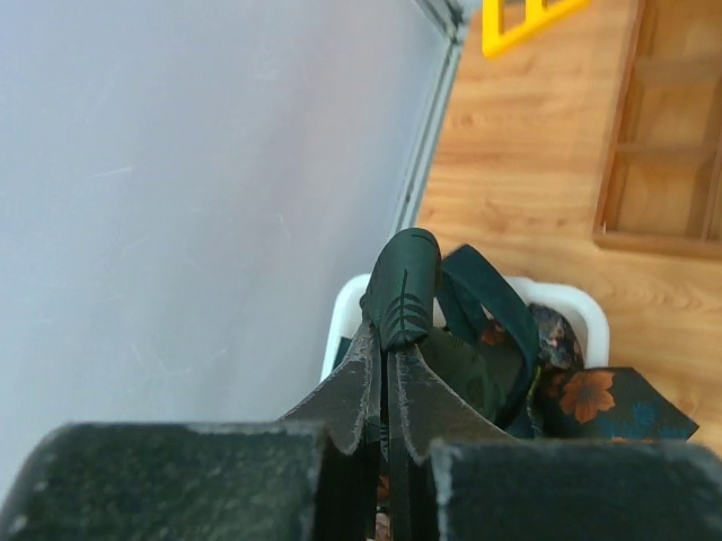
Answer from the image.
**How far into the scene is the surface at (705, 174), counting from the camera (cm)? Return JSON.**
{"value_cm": 41.9}

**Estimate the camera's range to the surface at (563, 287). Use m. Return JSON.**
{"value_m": 0.377}

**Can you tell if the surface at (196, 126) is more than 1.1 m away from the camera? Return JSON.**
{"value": false}

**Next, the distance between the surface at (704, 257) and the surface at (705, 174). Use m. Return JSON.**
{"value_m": 0.077}

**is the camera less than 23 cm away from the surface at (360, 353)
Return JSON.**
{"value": true}

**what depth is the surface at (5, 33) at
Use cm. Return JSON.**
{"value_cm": 33.0}

